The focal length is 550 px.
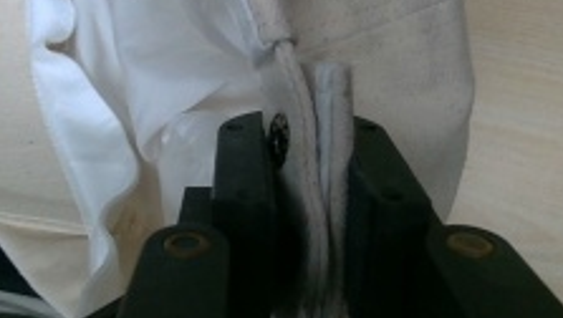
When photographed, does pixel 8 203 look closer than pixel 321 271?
No

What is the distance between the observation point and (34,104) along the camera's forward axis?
0.852 ft

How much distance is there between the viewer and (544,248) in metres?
0.28

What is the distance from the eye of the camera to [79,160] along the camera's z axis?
252 millimetres

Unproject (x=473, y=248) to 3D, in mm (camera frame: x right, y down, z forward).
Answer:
(25, 12, 75)

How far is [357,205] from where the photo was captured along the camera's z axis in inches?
3.29

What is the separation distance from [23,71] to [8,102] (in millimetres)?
18

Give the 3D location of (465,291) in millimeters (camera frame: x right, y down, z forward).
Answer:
(21, 15, 66)

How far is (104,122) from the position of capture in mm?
244

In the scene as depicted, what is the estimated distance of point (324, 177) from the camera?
0.288ft

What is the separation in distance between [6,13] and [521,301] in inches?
10.14

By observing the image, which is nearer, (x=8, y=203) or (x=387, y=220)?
(x=387, y=220)

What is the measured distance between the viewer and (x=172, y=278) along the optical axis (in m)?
0.07

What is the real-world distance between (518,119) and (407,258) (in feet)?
0.66

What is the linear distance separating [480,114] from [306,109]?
0.19 meters

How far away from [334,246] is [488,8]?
0.624ft

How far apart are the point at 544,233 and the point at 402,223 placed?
0.739 feet

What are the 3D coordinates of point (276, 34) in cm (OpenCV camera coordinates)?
(-0.1, -2.0, 8.8)

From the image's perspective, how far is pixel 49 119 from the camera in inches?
9.98

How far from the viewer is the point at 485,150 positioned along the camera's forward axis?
26.2cm
